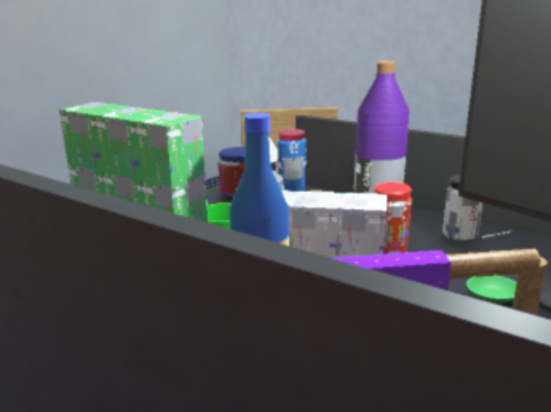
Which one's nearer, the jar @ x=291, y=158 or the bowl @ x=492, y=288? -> the bowl
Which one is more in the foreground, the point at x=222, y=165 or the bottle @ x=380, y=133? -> the bottle @ x=380, y=133
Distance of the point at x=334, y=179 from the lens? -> 170.1cm
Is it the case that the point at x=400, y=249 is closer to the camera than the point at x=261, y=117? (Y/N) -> N
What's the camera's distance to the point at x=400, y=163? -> 111.3cm
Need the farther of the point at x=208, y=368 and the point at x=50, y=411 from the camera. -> the point at x=50, y=411
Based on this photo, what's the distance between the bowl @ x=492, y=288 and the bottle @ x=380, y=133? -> 31.5cm
